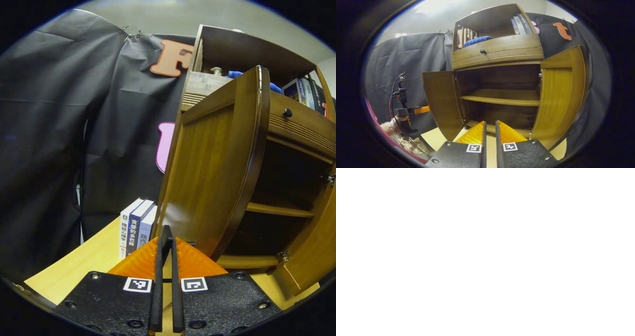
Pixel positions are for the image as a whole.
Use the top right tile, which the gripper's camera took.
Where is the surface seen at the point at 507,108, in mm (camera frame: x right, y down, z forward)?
(199, 254, 717)

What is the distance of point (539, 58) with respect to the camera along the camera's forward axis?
0.846 ft

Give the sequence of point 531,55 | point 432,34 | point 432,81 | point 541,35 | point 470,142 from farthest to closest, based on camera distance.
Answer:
1. point 432,34
2. point 541,35
3. point 432,81
4. point 531,55
5. point 470,142

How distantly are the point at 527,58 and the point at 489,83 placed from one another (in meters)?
0.48

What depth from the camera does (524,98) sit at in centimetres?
45.2

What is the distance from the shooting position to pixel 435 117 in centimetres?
35.3

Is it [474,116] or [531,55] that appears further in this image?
[474,116]

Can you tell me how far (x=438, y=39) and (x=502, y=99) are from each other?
1041 mm

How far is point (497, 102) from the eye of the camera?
0.47m

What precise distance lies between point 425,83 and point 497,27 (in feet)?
2.57

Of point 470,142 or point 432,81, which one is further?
point 432,81

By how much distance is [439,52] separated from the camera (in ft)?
2.52

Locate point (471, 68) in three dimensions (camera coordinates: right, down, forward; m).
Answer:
(-0.074, -0.094, 0.439)

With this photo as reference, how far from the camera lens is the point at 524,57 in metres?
0.29

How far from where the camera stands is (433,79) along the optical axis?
1.230 feet

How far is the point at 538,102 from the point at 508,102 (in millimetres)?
174

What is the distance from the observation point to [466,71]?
0.60 m

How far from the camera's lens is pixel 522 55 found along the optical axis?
290mm

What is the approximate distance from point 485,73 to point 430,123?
869 millimetres

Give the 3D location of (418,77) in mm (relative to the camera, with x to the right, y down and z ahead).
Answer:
(-679, -89, 621)

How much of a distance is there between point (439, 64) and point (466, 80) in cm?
42.8

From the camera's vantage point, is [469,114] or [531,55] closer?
[531,55]

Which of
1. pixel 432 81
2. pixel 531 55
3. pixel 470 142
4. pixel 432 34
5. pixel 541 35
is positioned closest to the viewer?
pixel 470 142
